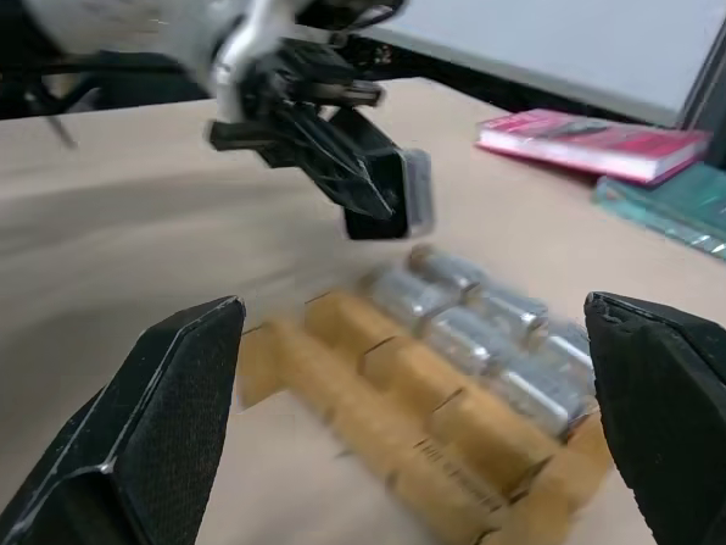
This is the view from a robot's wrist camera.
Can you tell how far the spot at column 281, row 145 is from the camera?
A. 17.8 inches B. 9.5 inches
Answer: B
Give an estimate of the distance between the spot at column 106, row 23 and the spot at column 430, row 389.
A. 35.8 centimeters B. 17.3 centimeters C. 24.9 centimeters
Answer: C
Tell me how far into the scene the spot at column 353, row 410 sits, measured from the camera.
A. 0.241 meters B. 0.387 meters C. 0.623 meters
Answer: A
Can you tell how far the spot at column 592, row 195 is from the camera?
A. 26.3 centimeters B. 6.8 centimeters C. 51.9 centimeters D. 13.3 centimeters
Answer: C
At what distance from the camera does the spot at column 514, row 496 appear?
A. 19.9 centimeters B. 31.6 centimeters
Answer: A
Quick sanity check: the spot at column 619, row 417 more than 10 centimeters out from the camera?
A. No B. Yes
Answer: A
